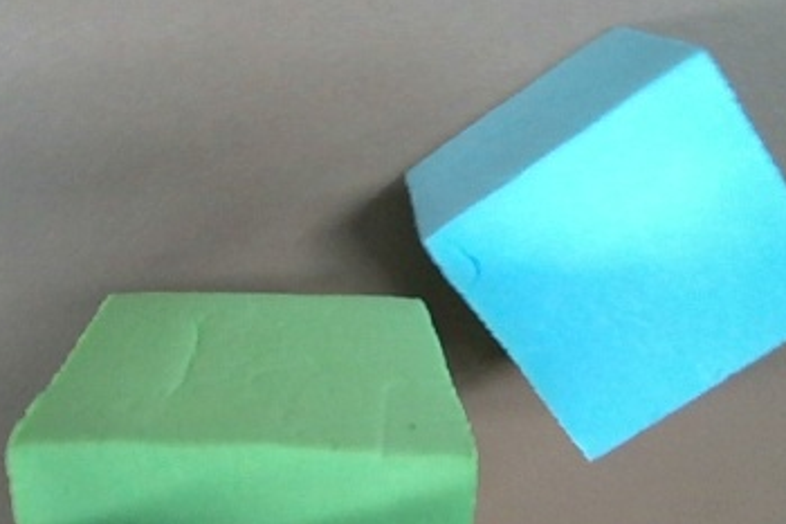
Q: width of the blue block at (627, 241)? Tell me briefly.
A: Roughly 6.0 centimeters.
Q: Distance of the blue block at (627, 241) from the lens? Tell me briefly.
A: Depth: 16.1 centimeters.
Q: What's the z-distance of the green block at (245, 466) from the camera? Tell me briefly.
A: Roughly 10.6 centimeters.
